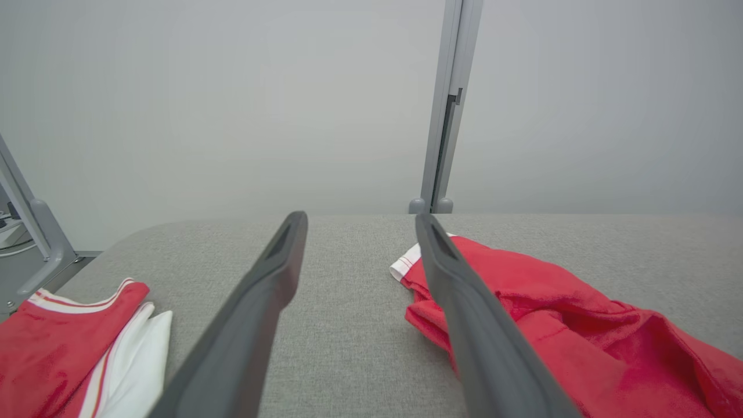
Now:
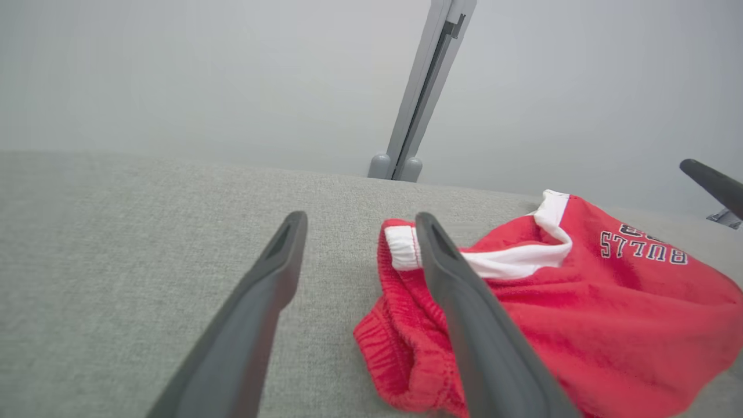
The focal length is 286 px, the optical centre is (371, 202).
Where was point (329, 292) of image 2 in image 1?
[382, 275]
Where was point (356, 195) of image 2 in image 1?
[395, 224]
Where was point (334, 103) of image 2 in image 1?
[374, 165]
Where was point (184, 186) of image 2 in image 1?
hidden
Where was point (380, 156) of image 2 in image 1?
[416, 200]
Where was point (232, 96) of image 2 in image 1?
[302, 172]
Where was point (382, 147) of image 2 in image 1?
[416, 193]
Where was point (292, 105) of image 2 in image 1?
[344, 172]
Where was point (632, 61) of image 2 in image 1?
[616, 91]
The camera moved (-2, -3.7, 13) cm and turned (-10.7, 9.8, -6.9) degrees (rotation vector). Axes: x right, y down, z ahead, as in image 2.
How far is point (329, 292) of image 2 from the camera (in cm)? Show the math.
Same point in image 1: (382, 275)
Lens distortion: small
Without the rotation = (382, 275) rotated by (10.7, -9.8, 6.9) degrees = (328, 218)
Parallax in y = 218 - 292 = -74 px
Pixels from centre = 218 - 202 = 16 px
Depth = (focal length · move down - pixels from centre · move ahead) / parallax = (286 · (-3.7) - 16 · 13) / (-74) = (-1058.2 - 208) / (-74) = -1266.2 / (-74) = 17.1 cm
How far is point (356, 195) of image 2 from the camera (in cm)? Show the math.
Same point in image 1: (395, 224)
Lens distortion: small
Without the rotation = (395, 224) rotated by (10.7, -9.8, 6.9) degrees = (346, 170)
Parallax in y = 170 - 195 = -25 px
Pixels from centre = 170 - 202 = -32 px
Depth = (focal length · move down - pixels from centre · move ahead) / parallax = (286 · (-3.7) - (-32) · 13) / (-25) = (-1058.2 - (-416)) / (-25) = -642.2 / (-25) = 25.7 cm
